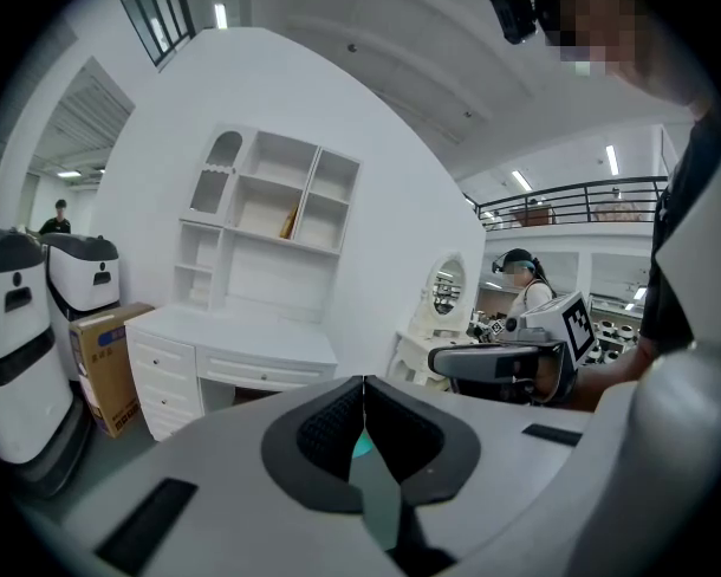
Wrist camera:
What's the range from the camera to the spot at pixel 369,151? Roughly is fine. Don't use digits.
one thousand two hundred seventy-nine millimetres
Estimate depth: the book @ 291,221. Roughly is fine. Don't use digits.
one thousand thirty-nine millimetres
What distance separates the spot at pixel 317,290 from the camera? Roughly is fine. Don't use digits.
one thousand three hundred fourteen millimetres
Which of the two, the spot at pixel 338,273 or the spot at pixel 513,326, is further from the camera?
the spot at pixel 338,273
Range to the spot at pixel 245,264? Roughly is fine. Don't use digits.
one thousand one hundred fifteen millimetres
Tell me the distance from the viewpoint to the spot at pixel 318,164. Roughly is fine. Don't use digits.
one thousand one hundred twenty-four millimetres
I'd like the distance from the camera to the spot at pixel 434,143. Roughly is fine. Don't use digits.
three thousand eight hundred fifty-three millimetres
